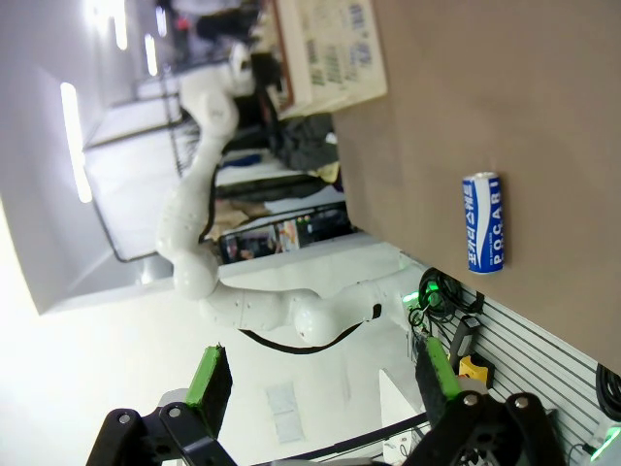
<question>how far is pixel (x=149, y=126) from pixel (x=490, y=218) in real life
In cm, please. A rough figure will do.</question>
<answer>approximately 190 cm</answer>
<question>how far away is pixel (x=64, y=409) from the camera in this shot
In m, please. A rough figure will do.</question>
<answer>approximately 1.52 m</answer>
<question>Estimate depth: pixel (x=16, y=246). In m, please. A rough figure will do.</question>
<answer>approximately 1.41 m</answer>
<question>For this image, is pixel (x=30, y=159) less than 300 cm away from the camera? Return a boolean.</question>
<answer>true</answer>
